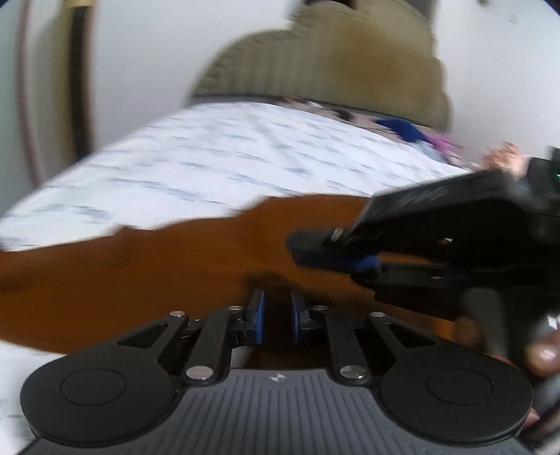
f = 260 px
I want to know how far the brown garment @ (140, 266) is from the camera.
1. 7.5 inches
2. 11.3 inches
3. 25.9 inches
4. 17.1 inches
1
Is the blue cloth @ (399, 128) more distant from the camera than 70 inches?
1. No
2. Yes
1
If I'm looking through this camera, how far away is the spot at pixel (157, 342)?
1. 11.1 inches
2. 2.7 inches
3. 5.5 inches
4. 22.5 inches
2
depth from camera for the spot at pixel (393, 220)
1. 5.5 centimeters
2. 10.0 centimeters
2
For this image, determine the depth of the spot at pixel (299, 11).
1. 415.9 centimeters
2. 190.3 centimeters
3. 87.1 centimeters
3
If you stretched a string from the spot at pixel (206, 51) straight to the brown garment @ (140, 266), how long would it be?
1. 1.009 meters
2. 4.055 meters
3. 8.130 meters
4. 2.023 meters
1
